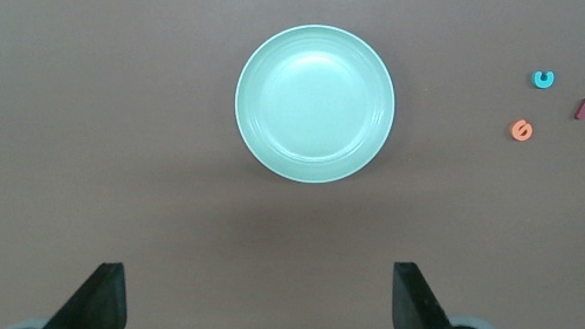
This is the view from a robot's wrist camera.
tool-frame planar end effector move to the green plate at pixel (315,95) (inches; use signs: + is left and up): -1.7, +1.3
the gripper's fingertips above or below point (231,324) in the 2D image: above
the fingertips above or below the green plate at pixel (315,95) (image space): below
